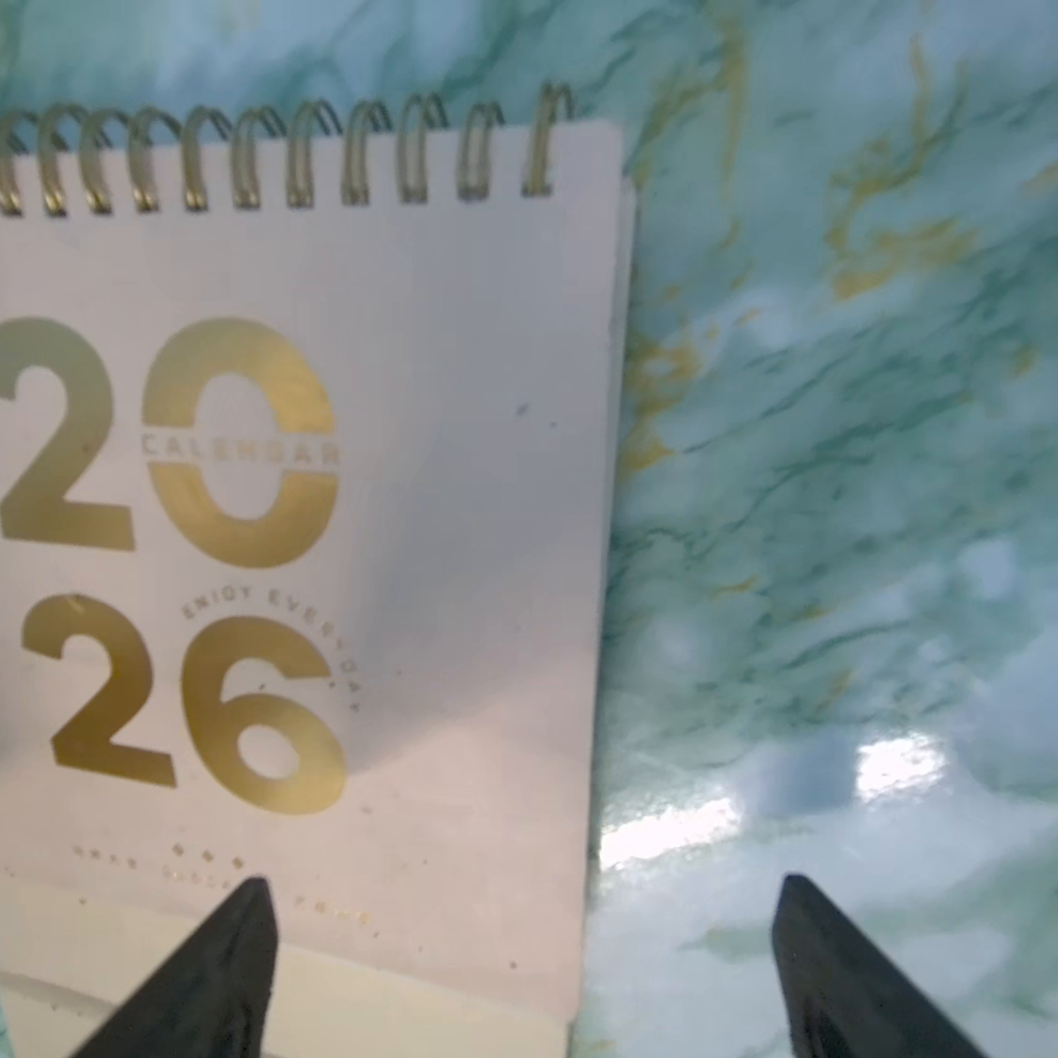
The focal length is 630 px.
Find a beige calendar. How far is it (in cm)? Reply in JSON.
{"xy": [211, 370], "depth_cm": 10.0}
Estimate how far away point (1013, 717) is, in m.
0.094
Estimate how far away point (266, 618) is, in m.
0.110
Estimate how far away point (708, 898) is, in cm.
11.2
